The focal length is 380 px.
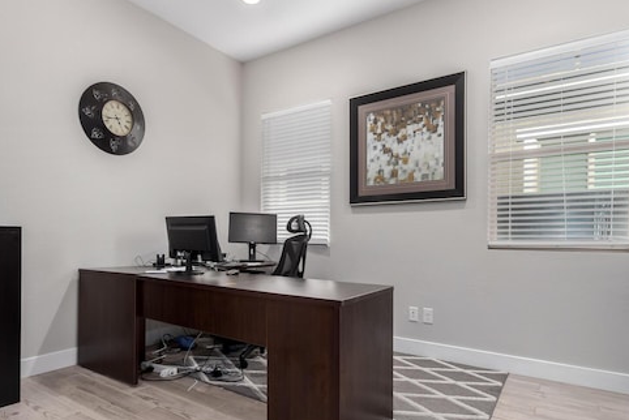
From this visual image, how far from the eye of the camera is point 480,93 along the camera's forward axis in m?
3.13

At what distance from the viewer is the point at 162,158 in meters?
3.45

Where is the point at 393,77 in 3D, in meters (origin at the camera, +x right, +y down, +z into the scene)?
(0.67, -1.15, 3.50)

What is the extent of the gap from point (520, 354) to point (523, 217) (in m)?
1.00

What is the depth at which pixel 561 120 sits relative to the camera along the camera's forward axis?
2.86 metres

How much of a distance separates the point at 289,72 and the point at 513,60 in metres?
2.07

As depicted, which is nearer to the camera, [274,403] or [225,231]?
[274,403]

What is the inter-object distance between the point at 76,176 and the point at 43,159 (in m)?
0.25

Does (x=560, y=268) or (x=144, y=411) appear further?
(x=560, y=268)

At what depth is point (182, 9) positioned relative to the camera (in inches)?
133

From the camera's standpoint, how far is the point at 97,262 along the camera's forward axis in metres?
2.87

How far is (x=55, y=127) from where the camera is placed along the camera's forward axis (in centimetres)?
266

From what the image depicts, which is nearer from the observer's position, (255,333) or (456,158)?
(255,333)

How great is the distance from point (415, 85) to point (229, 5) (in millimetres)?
1739

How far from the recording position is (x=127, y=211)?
3.11 metres

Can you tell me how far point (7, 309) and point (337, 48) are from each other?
11.2ft

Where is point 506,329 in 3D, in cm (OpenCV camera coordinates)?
(141, 89, 290)

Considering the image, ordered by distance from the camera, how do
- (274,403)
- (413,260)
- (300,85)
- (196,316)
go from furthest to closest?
(300,85) > (413,260) > (196,316) > (274,403)

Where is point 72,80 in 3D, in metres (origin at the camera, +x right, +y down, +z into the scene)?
(-1.85, -0.99, 2.79)

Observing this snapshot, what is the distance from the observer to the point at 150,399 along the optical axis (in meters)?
2.12

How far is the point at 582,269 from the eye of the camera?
2707 mm

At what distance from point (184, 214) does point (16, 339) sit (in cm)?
183

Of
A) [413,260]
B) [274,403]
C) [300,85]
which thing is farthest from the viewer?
[300,85]
